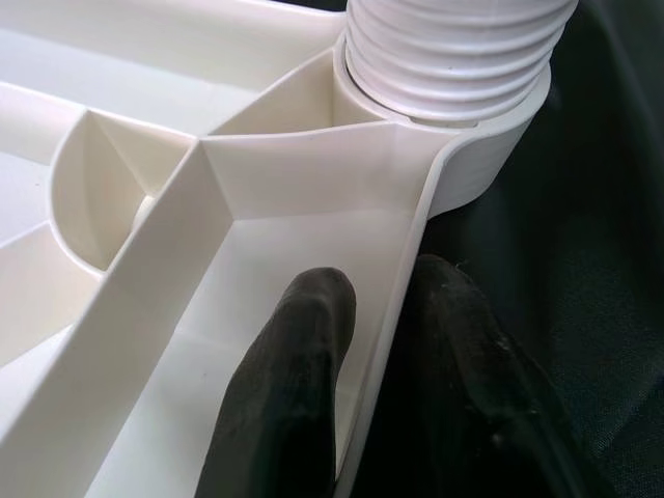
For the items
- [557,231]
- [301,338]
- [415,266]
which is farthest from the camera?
[557,231]

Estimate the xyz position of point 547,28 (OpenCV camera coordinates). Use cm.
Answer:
(4.1, -4.3, 8.2)

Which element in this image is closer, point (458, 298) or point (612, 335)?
point (458, 298)

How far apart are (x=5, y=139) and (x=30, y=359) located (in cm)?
8.3

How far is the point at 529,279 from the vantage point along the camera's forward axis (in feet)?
0.39

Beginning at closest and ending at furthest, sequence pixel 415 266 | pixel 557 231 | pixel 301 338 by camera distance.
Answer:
pixel 301 338, pixel 415 266, pixel 557 231

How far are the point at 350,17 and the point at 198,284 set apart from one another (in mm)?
86

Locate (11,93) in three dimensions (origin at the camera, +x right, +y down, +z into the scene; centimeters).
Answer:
(-10.3, -4.9, 13.4)

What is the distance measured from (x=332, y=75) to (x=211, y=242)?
0.06 metres

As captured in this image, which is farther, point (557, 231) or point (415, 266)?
point (557, 231)

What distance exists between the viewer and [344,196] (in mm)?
124

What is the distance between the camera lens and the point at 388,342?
0.07 m

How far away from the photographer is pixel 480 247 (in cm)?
12.5

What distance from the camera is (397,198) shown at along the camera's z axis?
4.90 inches

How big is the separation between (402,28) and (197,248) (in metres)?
0.08

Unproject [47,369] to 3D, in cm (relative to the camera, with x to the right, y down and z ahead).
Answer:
(-5.8, 2.4, 8.4)

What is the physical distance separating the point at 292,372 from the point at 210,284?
0.08 metres

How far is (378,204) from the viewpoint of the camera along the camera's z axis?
127 millimetres

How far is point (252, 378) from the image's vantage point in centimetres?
6.3

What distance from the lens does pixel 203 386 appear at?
111 mm

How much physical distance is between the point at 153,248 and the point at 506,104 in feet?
0.31

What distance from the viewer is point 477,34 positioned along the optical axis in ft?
0.26
